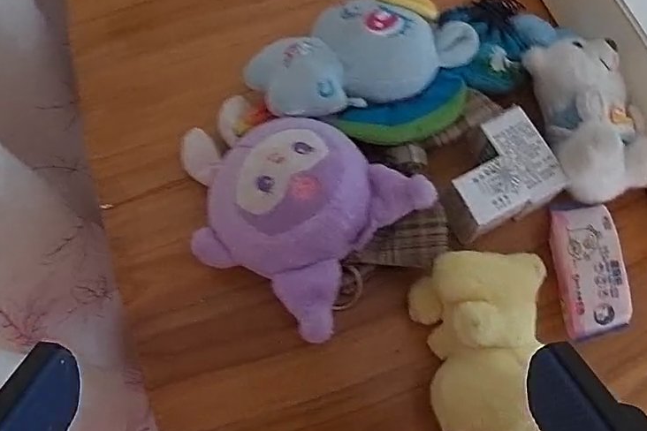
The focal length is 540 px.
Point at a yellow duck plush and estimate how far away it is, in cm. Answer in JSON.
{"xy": [483, 353], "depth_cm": 25.8}
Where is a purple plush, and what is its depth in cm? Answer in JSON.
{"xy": [288, 207], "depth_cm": 26.9}
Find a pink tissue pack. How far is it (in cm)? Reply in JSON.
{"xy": [593, 274], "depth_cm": 28.9}
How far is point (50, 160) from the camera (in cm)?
48.3
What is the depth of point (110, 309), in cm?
47.0
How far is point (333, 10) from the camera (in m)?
0.318
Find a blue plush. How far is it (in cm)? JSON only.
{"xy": [368, 44], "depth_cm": 30.1}
